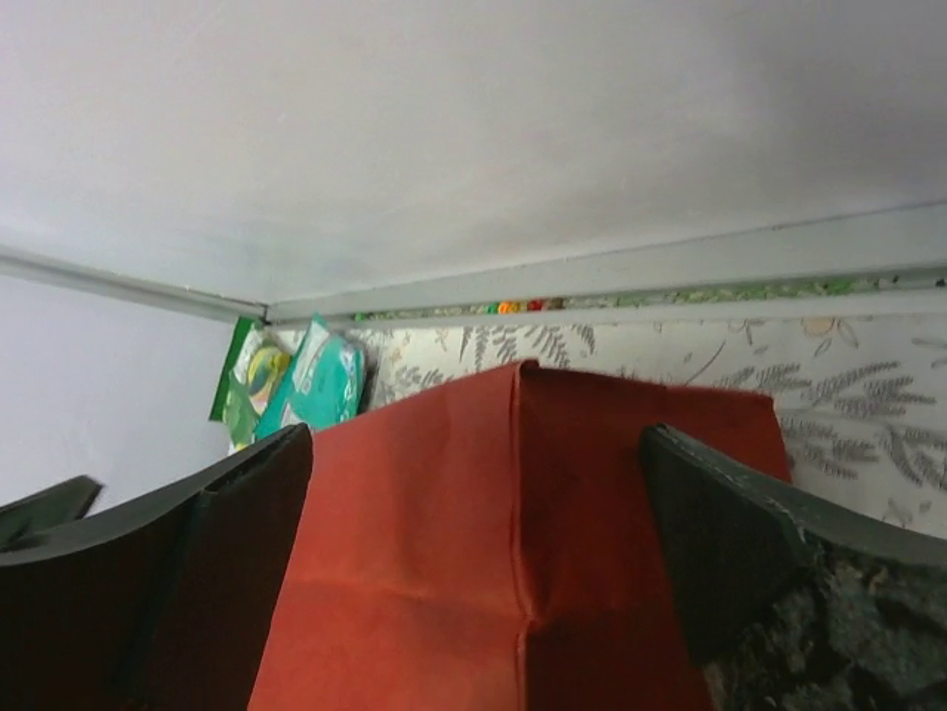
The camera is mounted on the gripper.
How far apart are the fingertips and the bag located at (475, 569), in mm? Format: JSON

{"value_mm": 37}

